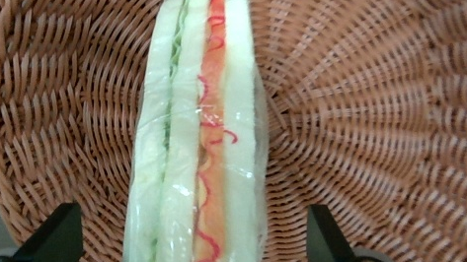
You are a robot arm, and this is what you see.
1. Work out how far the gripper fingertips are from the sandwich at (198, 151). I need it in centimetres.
3.2
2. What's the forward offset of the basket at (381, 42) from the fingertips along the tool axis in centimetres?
6.4
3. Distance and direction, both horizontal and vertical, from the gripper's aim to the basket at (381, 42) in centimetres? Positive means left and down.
(-10.0, -6.8)
